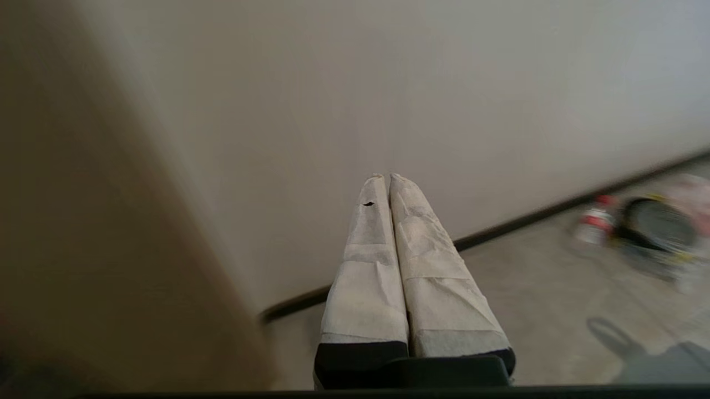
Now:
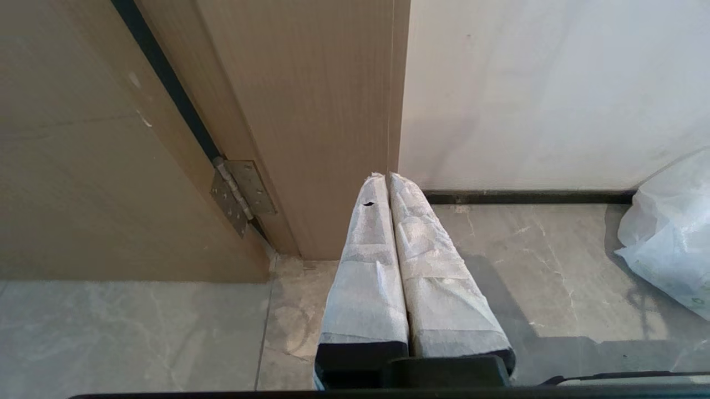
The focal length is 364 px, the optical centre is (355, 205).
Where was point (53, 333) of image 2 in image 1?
out of view
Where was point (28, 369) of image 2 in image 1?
out of view
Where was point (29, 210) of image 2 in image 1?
out of view
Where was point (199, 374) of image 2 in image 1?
out of view
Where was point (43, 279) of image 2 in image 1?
out of view
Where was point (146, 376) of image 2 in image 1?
out of view
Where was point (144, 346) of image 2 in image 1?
out of view
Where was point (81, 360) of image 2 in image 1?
out of view
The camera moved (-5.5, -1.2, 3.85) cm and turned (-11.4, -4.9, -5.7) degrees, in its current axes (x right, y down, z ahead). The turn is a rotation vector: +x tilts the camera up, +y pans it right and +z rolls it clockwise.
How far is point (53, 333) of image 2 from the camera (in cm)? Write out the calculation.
Same point in image 1: out of view, so can't triangulate
Depth ≈ 74.0 cm
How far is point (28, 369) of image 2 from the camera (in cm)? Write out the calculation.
Same point in image 1: out of view, so can't triangulate
Depth ≈ 70.9 cm
